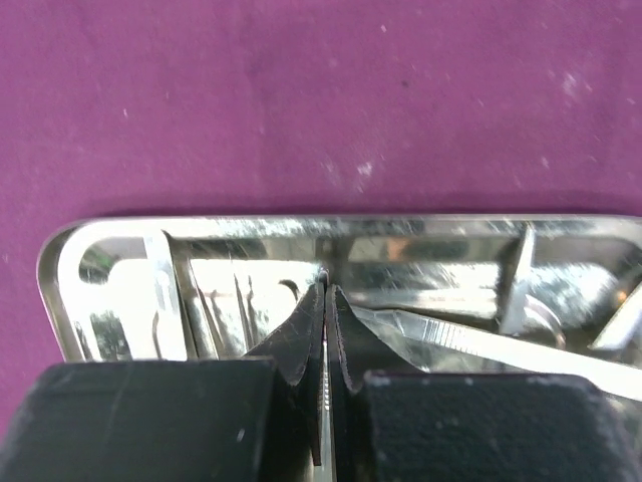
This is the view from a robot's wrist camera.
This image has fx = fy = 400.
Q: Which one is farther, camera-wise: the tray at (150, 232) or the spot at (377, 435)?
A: The tray at (150, 232).
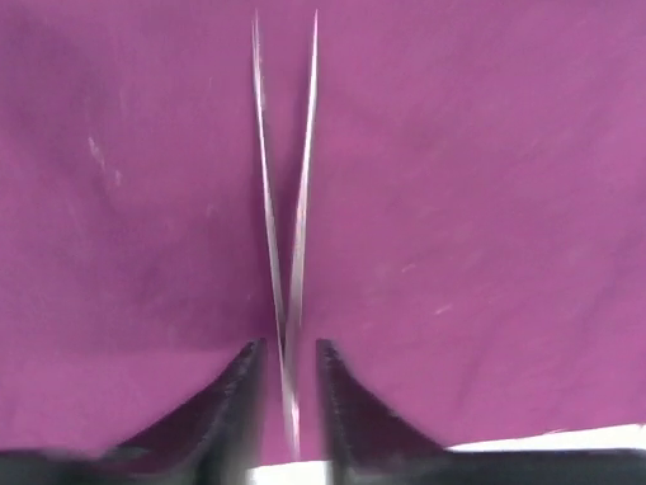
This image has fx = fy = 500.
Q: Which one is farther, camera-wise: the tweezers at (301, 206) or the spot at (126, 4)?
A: The tweezers at (301, 206).
